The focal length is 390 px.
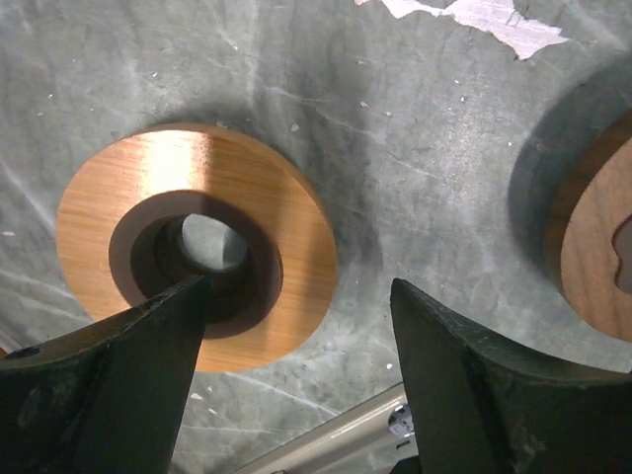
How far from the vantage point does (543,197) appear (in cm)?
14.8

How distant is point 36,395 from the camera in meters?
0.062

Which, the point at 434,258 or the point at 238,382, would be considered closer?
the point at 434,258

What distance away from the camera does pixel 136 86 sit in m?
0.133

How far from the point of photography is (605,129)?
0.123 metres

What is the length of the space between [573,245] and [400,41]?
8.8cm

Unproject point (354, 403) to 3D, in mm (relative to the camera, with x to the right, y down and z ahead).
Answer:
(21, 87, 204)

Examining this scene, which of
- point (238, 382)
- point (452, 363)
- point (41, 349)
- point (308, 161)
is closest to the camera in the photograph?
point (41, 349)

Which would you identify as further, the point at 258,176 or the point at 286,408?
the point at 286,408

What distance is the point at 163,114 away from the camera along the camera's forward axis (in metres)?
0.137

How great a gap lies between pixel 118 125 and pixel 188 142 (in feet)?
0.135

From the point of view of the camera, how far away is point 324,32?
0.406 ft

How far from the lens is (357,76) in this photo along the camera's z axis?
13.0cm

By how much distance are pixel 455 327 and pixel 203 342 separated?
0.097m

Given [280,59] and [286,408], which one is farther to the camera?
[286,408]

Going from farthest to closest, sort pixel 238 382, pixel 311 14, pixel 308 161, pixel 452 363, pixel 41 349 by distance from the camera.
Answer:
pixel 238 382, pixel 308 161, pixel 311 14, pixel 452 363, pixel 41 349

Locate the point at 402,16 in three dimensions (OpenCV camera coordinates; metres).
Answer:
(0.028, -0.071, 0.121)

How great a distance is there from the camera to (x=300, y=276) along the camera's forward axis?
13.8 cm

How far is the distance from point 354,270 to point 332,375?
6.4 cm

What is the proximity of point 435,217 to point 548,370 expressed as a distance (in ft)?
0.290

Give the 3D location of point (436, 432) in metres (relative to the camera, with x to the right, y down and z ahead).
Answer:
(0.035, 0.055, 0.110)

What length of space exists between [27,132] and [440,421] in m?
0.171

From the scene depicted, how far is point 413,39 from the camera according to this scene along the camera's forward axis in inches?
4.89
